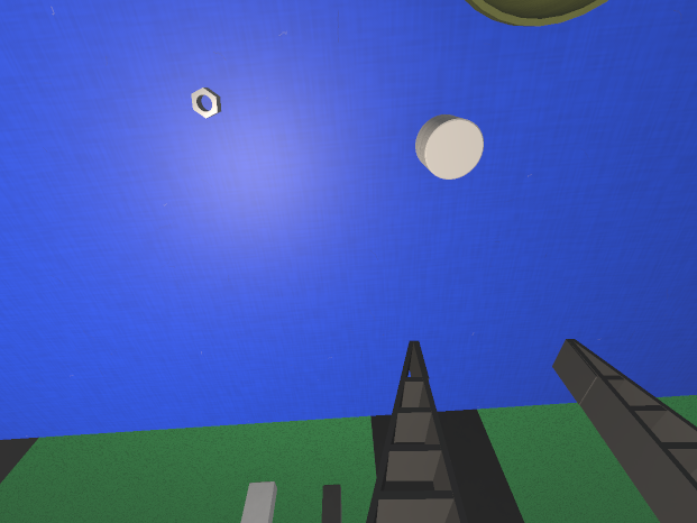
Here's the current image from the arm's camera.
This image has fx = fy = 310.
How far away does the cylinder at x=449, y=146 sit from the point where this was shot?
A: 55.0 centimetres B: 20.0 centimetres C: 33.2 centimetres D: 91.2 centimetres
B
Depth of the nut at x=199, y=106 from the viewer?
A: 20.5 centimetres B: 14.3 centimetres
A
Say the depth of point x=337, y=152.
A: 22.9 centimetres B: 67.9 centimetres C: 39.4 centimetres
A
